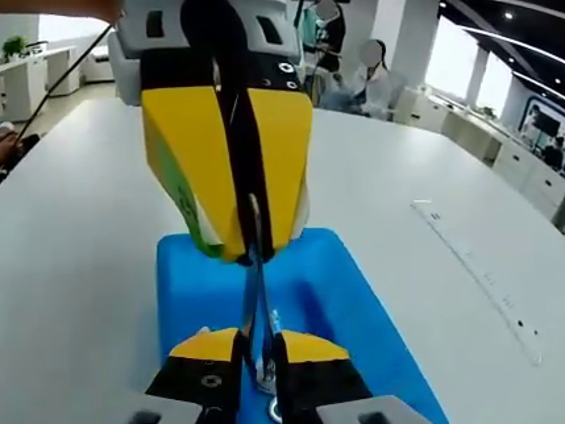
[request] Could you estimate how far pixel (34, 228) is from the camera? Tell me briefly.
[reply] About 19.0 cm.
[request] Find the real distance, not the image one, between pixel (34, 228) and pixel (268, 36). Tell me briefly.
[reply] 26.6 cm or so.
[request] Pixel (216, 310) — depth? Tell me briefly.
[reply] Close to 18.4 cm.
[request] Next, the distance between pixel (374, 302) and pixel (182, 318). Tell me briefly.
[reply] 12.5 cm
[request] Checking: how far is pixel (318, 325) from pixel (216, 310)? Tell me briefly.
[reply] About 7.3 cm apart.
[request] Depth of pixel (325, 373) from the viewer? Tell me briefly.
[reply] Pixel (325, 373) sits about 7.5 cm away.
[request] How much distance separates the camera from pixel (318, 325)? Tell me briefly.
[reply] I'd estimate 18.9 cm.
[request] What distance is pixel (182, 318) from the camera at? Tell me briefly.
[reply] Looks like 17.1 cm.
